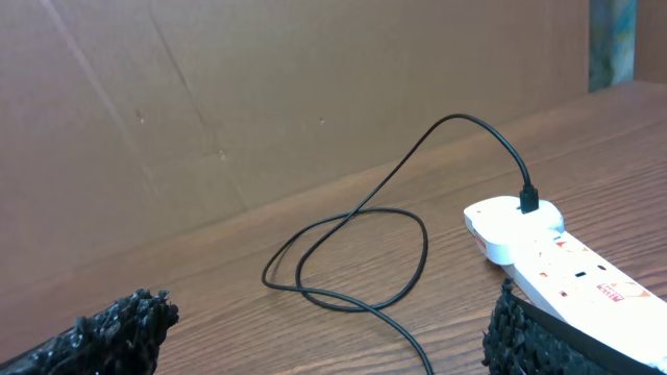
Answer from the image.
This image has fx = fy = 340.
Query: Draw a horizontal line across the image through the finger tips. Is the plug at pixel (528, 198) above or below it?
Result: above
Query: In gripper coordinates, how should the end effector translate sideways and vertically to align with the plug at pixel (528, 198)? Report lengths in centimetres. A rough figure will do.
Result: right: 17 centimetres and down: 6 centimetres
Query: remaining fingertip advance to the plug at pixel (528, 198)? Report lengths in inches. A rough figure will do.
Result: approx. 7 inches
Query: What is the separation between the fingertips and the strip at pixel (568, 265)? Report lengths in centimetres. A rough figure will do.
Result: approx. 26 centimetres
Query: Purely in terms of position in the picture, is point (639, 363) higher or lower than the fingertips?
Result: lower
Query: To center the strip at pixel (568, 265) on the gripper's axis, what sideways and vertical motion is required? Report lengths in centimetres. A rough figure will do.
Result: right: 19 centimetres and down: 10 centimetres
